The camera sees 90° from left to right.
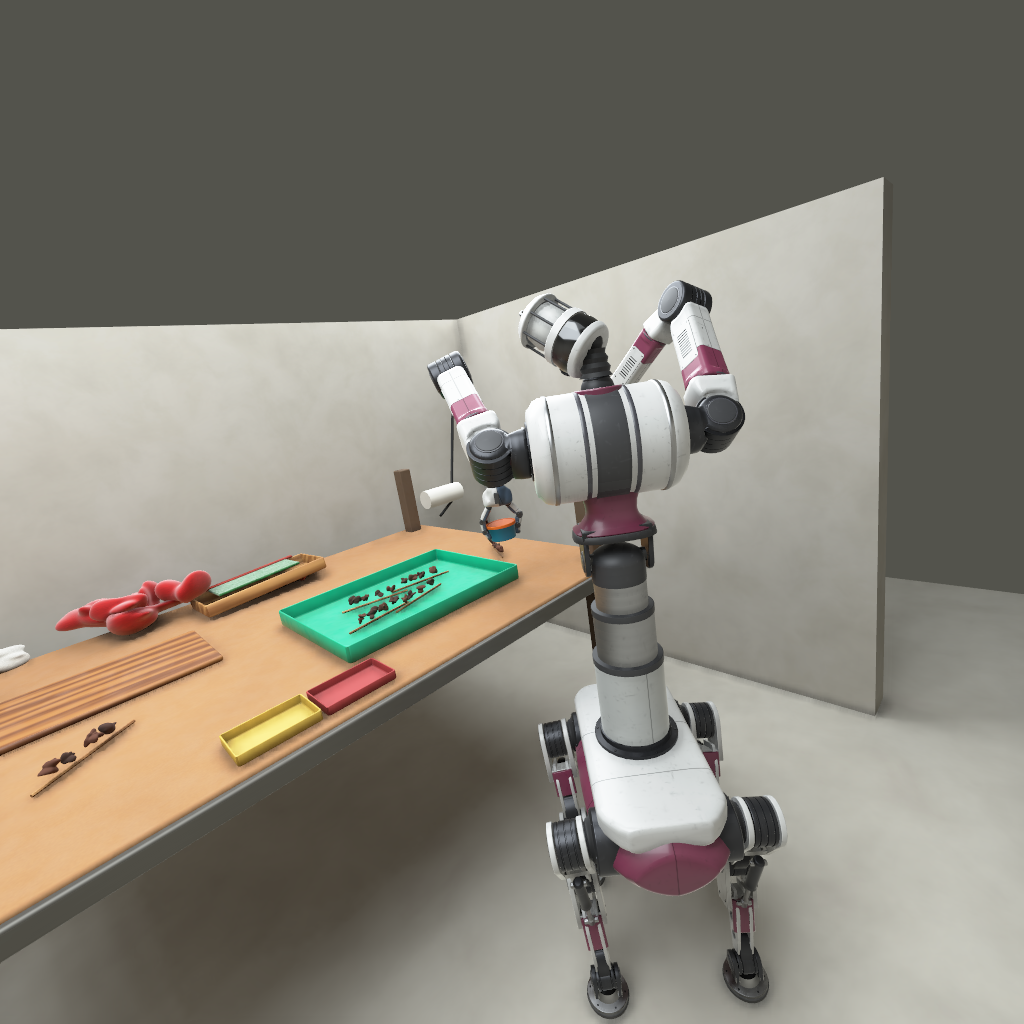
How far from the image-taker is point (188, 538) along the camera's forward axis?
210.0cm

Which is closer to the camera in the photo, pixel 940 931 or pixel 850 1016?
pixel 850 1016

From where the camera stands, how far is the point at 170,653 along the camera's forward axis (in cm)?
147.7

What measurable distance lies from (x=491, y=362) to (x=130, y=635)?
2.07 m

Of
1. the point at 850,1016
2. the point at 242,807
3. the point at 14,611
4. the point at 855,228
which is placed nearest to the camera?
the point at 242,807

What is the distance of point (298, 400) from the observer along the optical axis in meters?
2.38

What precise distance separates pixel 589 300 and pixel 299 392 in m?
1.41

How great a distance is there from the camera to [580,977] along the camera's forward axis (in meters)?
1.25

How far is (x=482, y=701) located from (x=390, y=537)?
2.961 ft

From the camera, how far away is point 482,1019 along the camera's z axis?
1191mm

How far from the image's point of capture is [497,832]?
1692mm

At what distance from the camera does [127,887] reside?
5.581ft

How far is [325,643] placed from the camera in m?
1.36

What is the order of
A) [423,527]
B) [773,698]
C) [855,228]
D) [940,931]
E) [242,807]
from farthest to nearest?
[423,527] > [773,698] > [855,228] > [940,931] > [242,807]

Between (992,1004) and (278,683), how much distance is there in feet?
5.62

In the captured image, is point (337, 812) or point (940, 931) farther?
point (337, 812)

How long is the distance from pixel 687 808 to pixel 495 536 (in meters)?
0.86

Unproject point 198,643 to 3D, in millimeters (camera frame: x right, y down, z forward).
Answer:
(-933, 391, 1518)

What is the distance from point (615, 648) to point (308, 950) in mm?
1237

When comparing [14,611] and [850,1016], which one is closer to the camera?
[850,1016]

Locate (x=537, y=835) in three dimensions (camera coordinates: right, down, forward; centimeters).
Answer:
(8.3, 105.1, 165.7)

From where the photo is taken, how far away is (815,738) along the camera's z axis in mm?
1883

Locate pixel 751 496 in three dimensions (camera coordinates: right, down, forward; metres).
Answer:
(0.964, -0.062, 2.053)
